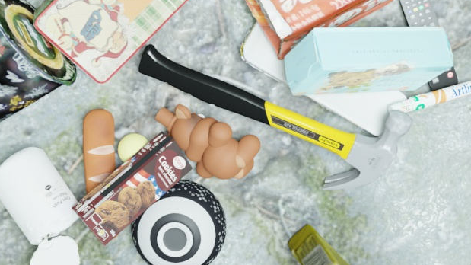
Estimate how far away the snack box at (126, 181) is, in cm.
83.3
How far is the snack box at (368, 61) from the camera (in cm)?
77.9
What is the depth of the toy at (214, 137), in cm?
84.7
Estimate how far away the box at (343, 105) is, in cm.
83.8
